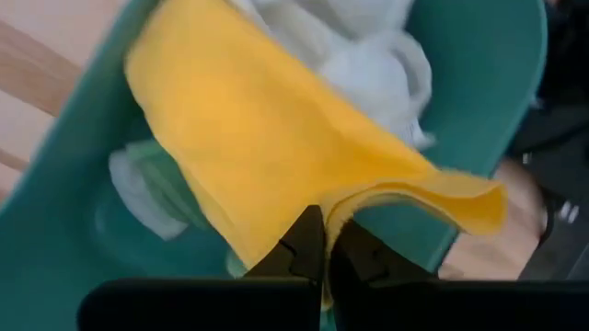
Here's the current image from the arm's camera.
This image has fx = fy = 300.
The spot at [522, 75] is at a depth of 148 mm.
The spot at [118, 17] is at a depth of 141 mm.
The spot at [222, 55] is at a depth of 152 mm.
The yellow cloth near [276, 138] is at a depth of 144 mm.
